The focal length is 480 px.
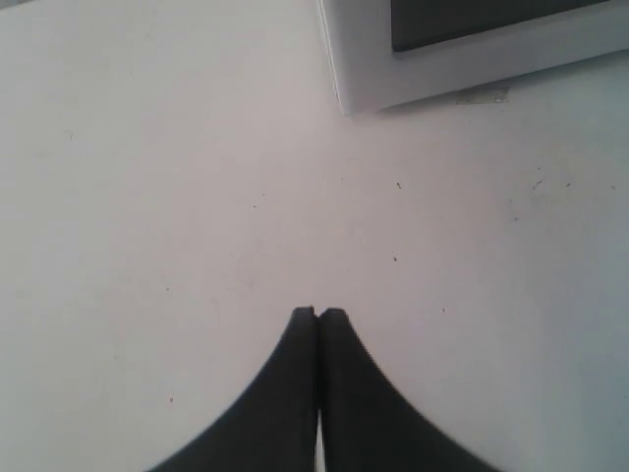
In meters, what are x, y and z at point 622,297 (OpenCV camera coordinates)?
(0.241, 0.065, 0.380)

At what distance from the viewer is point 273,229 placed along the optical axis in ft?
1.54

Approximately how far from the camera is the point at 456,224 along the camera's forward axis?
1.433ft

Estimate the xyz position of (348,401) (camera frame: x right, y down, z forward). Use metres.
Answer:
(0.006, 0.029, 0.076)

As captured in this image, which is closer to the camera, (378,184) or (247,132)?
(378,184)

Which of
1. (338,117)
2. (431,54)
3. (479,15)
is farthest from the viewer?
(338,117)

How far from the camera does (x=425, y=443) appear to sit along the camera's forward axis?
0.214ft

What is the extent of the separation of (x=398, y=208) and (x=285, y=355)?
375 millimetres

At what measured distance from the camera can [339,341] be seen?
0.10 m

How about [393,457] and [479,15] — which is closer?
[393,457]

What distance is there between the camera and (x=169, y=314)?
443mm

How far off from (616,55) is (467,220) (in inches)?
9.62

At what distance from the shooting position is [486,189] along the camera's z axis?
45.0cm

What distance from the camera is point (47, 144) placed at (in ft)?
1.92

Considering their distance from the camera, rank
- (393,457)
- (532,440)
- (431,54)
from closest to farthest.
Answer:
(393,457)
(532,440)
(431,54)

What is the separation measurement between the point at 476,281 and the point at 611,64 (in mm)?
277

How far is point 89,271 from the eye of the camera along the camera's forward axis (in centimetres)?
48.2

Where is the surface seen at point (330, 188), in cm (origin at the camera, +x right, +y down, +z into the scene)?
(1.8, -2.6, 48.1)

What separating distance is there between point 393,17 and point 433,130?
0.14 metres

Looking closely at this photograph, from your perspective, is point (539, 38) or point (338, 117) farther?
point (338, 117)

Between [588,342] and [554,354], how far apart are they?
0.088ft

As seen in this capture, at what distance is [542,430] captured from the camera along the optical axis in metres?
0.34

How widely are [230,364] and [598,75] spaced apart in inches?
17.72
